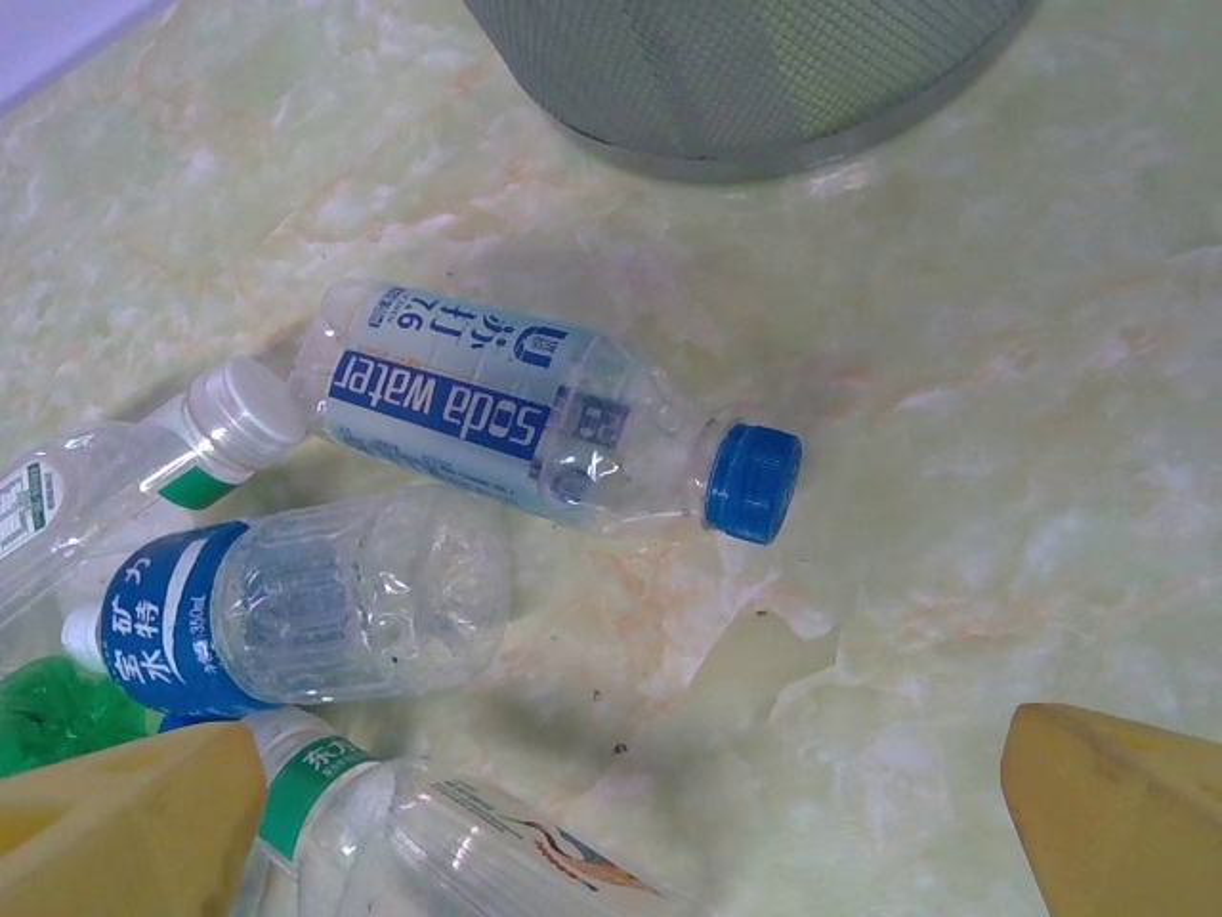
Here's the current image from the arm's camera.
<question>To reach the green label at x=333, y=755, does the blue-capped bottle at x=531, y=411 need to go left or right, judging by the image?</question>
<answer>Left</answer>
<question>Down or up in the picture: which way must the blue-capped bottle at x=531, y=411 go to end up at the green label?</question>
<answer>Down</answer>
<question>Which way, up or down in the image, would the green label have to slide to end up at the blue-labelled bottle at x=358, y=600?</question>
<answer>Up</answer>
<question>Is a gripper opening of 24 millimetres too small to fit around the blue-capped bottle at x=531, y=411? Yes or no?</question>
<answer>Yes</answer>
